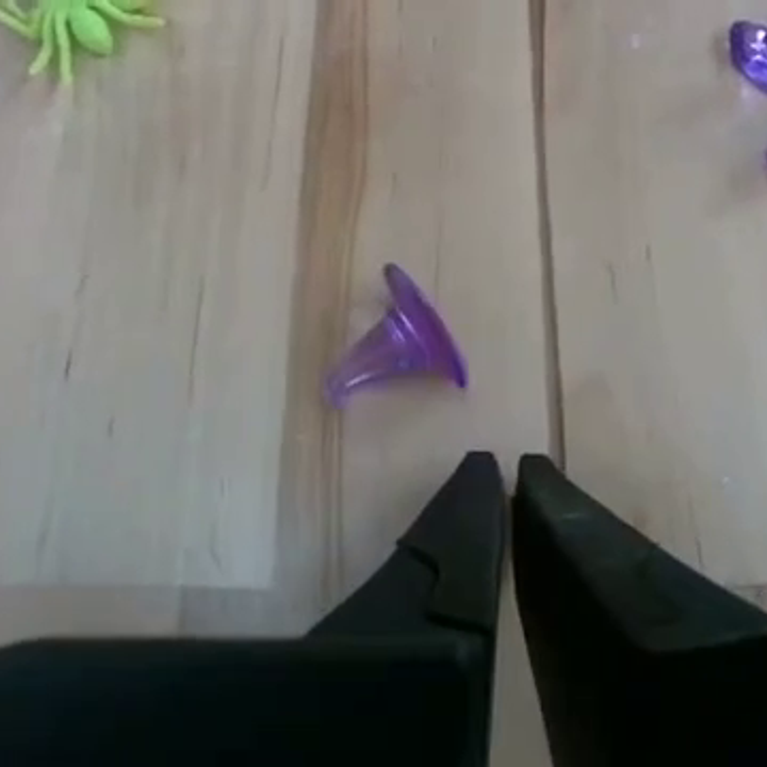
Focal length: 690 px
**Determine the lateral and vertical displacement of the end effector required to align it with the small purple cone-shaped plastic trinket at [397, 346] in the gripper's frame. Round it.**
left: 2 cm, up: 2 cm

**I'd like the distance from the camera to the small purple cone-shaped plastic trinket at [397, 346]. Round it.**
about 12 cm

